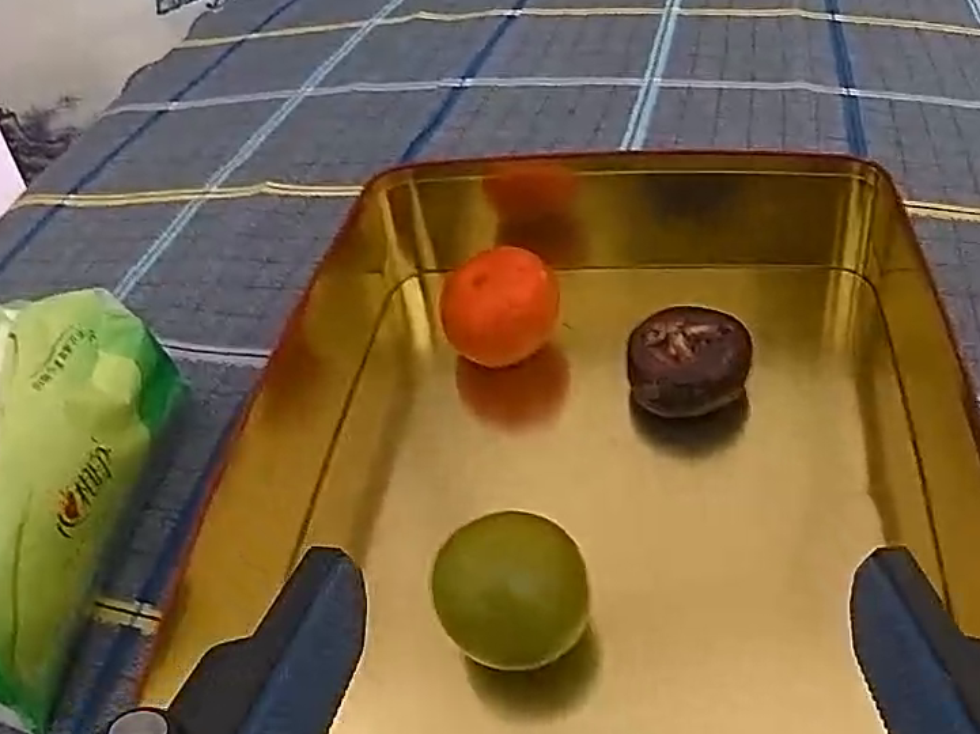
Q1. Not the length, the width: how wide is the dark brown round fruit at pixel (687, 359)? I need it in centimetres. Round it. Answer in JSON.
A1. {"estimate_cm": 4}

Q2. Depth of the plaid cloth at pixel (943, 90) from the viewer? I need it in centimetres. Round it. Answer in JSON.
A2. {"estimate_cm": 41}

